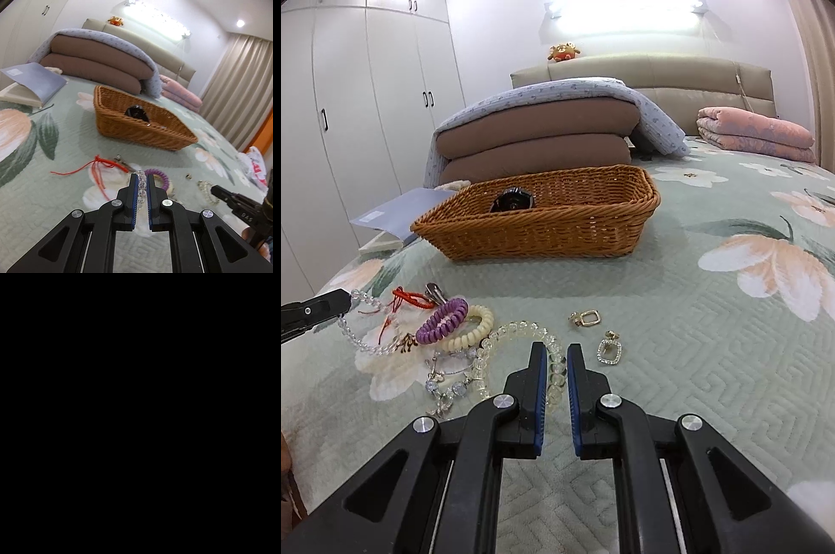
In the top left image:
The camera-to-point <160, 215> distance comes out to 6.8 centimetres.
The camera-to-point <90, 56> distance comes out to 54.7 centimetres.
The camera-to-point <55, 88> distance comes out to 32.5 centimetres.
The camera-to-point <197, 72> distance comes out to 202.8 centimetres.
